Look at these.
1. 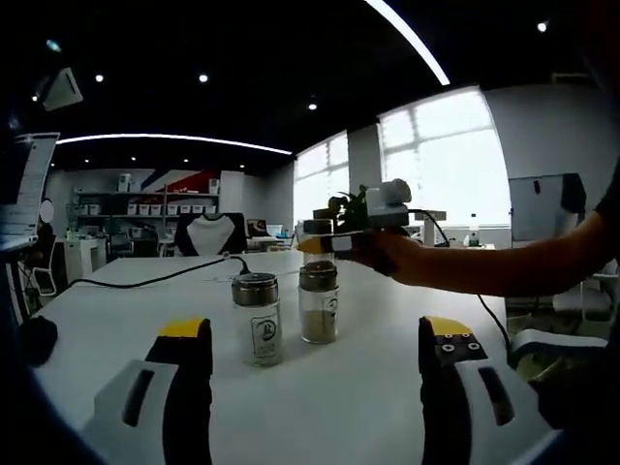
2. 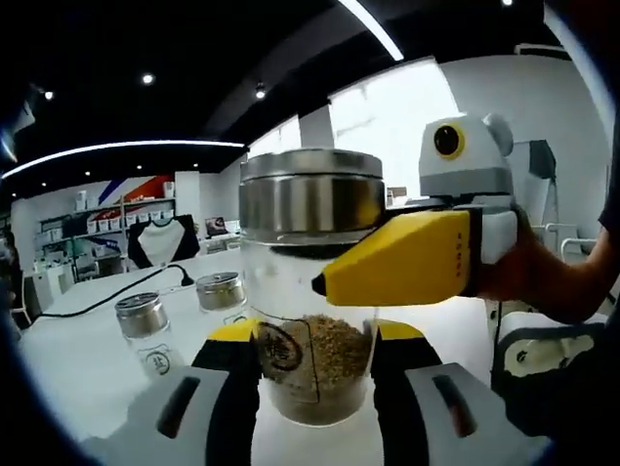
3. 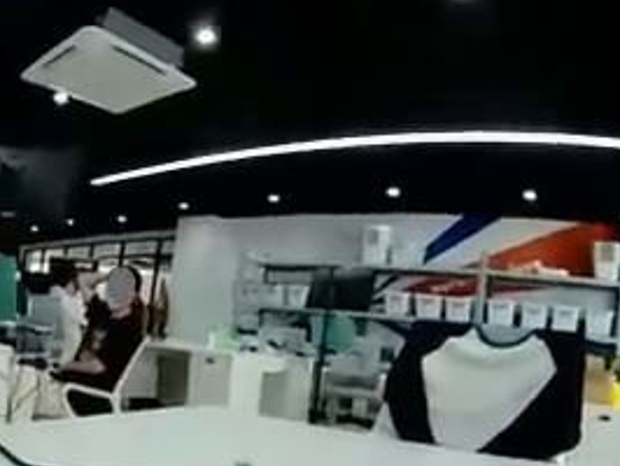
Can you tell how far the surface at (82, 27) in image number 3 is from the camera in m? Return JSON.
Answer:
{"answer_m": 2.61}
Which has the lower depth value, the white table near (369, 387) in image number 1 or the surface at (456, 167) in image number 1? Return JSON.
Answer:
{"answer": "white table near (369, 387) in image number 1"}
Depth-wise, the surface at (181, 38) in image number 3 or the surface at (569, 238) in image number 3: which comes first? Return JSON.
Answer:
{"answer": "surface at (181, 38) in image number 3"}
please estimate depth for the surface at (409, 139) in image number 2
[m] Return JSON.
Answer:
{"answer_m": 2.00}
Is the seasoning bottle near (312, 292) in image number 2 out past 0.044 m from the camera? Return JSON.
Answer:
{"answer": true}
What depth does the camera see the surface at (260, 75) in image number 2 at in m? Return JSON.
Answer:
{"answer_m": 2.17}
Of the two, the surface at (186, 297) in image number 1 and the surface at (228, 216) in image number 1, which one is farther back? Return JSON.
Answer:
{"answer": "surface at (228, 216) in image number 1"}
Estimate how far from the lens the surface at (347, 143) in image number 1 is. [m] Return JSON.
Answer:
{"answer_m": 3.20}
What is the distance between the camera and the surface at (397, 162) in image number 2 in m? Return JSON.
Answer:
{"answer_m": 2.16}
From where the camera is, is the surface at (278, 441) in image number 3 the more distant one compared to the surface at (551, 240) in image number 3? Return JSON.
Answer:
{"answer": false}
